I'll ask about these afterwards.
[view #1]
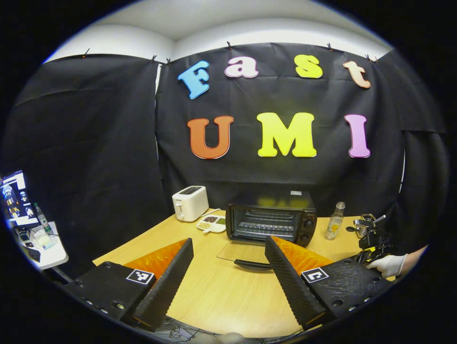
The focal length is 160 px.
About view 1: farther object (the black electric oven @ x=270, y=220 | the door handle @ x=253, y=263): black electric oven
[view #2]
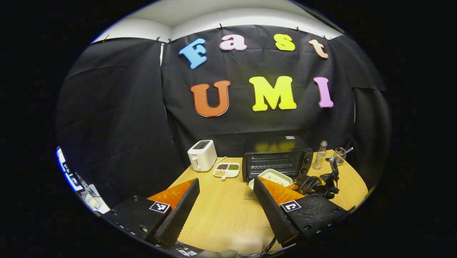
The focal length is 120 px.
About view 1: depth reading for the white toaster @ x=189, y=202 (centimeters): 68.9
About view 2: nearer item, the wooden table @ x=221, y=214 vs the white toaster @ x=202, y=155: wooden table
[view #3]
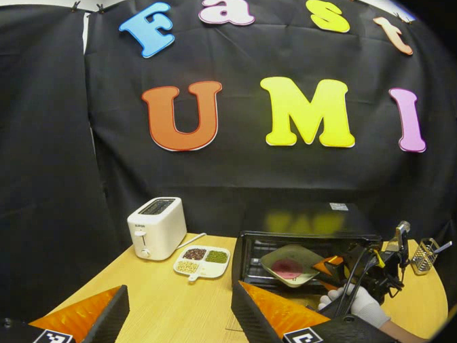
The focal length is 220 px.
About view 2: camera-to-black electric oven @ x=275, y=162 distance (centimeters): 57.2
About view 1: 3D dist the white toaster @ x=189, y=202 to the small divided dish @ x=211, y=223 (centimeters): 14.9
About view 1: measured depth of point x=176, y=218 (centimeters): 75.4
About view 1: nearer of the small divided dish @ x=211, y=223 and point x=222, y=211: small divided dish @ x=211, y=223
